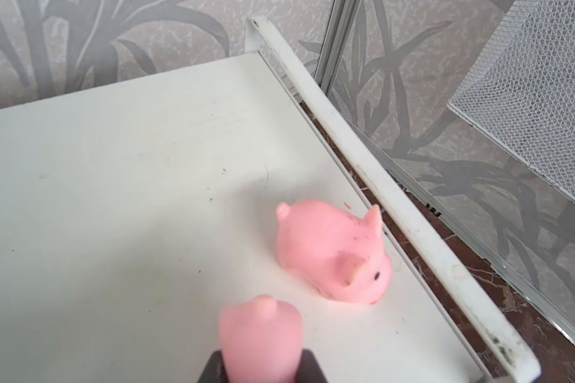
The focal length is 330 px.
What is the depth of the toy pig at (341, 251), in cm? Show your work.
Real size ~ 4.0 cm
Endpoints: (277, 246), (387, 255)
Size in the image = sqrt((387 - 277)**2 + (255 - 246)**2) = 110 px
Depth = focal length * real size / size in the image = 330 * 4.0 / 110 = 12.0 cm
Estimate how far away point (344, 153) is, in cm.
15.1
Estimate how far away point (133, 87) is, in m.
0.191
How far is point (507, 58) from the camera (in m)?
0.435
